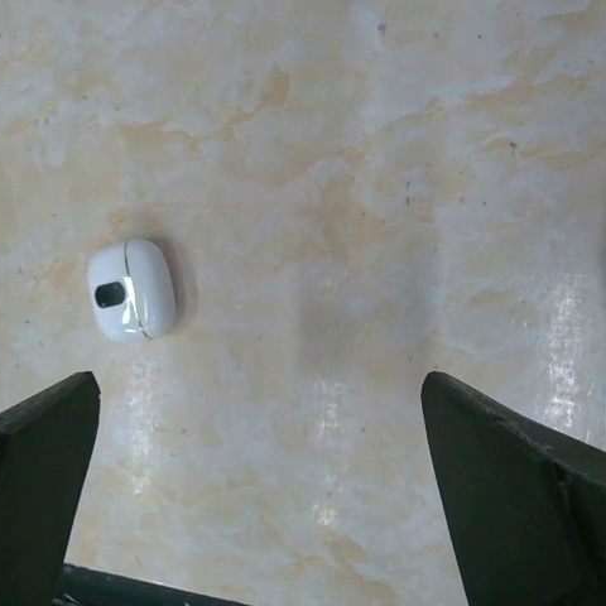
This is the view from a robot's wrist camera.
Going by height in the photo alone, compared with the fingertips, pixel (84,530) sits lower.
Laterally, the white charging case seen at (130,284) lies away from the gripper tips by 0.069 m left.
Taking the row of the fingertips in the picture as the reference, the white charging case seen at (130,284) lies above it.
